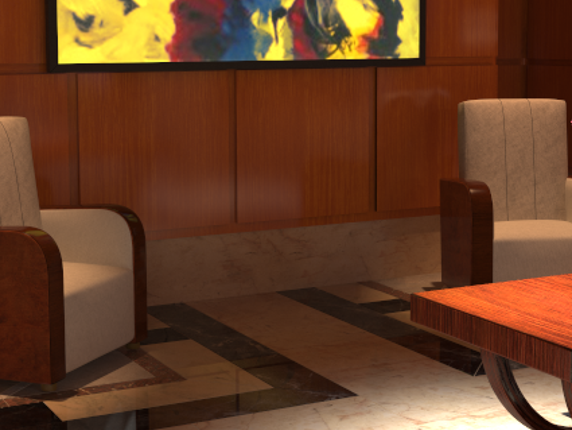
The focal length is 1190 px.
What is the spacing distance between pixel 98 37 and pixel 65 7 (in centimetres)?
20

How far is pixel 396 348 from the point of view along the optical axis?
4.98m

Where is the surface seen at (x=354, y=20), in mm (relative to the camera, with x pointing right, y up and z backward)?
(346, 976, -5958)

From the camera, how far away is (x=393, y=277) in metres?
6.39

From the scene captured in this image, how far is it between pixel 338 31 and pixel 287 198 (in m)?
0.87

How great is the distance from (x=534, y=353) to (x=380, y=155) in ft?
10.6

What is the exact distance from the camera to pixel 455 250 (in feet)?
18.9

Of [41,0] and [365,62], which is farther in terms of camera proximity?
[365,62]

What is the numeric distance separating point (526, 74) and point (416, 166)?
3.34m

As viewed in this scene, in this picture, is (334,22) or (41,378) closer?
(41,378)

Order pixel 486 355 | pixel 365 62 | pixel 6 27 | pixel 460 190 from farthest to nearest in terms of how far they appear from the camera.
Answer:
pixel 365 62 > pixel 460 190 > pixel 6 27 > pixel 486 355

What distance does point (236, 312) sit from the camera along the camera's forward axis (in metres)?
5.64

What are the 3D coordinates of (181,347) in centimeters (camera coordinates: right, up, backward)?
(-44, -55, -503)

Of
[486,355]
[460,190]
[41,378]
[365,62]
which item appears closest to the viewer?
[486,355]

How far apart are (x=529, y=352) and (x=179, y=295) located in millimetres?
2996

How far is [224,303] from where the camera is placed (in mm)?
5805

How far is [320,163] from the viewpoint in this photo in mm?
6051

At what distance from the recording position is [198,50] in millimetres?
5596

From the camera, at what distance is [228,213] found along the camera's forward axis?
585 centimetres

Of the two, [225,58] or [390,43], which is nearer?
[225,58]

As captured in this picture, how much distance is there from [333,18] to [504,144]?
1.06 meters

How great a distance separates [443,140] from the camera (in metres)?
6.37

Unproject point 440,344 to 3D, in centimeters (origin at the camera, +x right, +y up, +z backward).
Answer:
(65, -54, -504)
